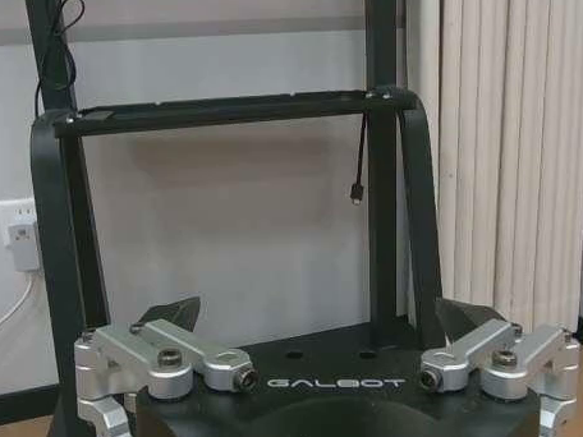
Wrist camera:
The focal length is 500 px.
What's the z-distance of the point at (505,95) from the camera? Estimated at 911 mm.
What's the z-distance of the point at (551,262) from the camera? Estimated at 1042 mm.
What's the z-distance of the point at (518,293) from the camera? Estimated at 1041 mm.
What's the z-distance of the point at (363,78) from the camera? Estimated at 982 mm.
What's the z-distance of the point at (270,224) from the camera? Estimated at 1020 mm.
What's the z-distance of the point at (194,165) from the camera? Estimated at 943 mm.
